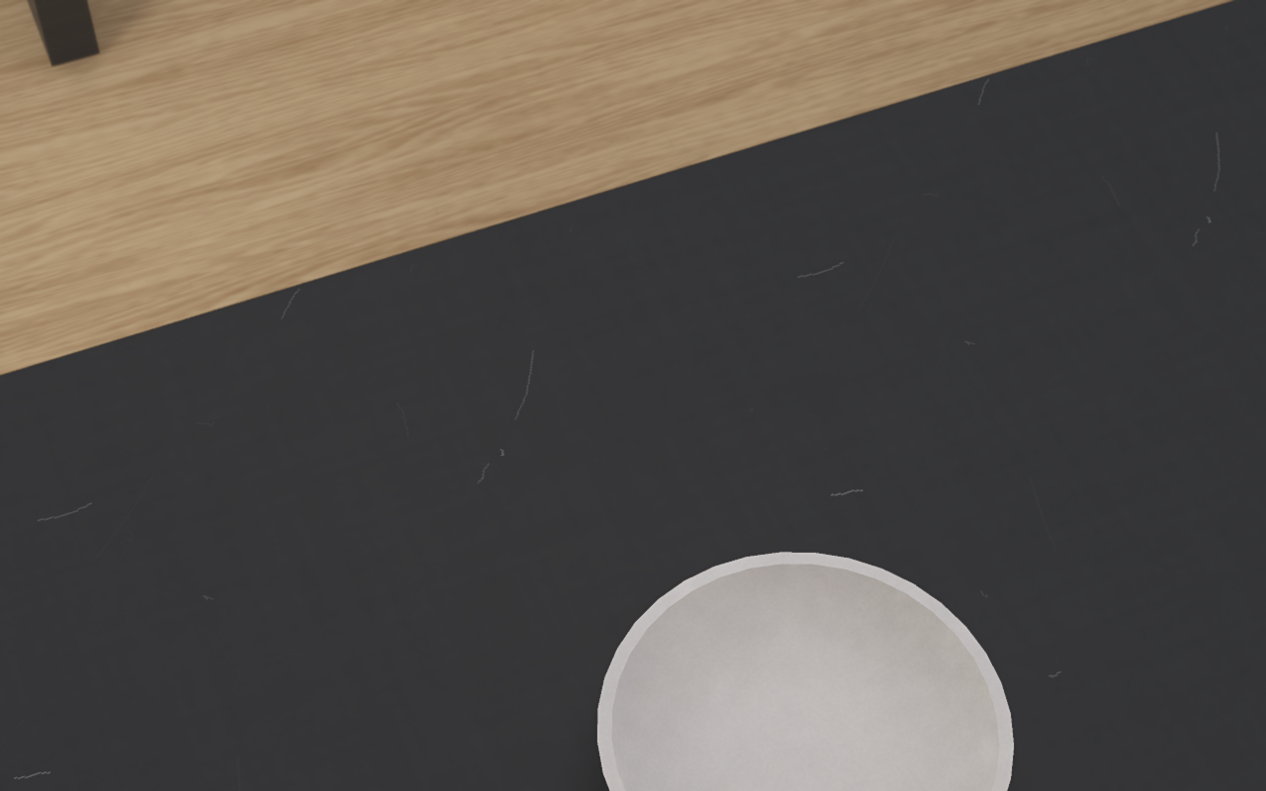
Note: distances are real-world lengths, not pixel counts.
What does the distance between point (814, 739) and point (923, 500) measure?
7.1cm

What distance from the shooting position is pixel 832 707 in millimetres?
506

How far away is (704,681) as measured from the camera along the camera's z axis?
507 millimetres

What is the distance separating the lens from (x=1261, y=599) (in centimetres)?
52.9

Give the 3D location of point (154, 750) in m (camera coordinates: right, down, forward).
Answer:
(-0.103, 0.077, 0.502)

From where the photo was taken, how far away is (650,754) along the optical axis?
492mm

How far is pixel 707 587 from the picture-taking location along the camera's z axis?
0.504 metres

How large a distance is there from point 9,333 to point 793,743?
1063 mm

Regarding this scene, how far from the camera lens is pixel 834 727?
1.651 feet

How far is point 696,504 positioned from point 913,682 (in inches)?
2.76

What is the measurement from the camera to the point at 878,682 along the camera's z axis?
508 mm

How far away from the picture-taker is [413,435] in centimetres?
55.3

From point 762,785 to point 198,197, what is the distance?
3.640ft

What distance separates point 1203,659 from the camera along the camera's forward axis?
519 millimetres

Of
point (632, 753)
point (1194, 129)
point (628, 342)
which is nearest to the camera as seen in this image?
point (632, 753)

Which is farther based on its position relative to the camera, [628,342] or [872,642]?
[628,342]

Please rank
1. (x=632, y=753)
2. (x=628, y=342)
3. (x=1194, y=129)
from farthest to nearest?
(x=1194, y=129)
(x=628, y=342)
(x=632, y=753)

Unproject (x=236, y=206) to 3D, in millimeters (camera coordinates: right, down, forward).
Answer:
(-261, -125, 1533)

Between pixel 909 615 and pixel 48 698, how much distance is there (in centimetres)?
18.9

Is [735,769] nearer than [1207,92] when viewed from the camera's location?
Yes

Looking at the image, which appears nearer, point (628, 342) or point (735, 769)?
point (735, 769)

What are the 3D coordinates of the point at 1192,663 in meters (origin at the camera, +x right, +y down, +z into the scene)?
(0.125, 0.060, 0.519)

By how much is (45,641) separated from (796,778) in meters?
0.170
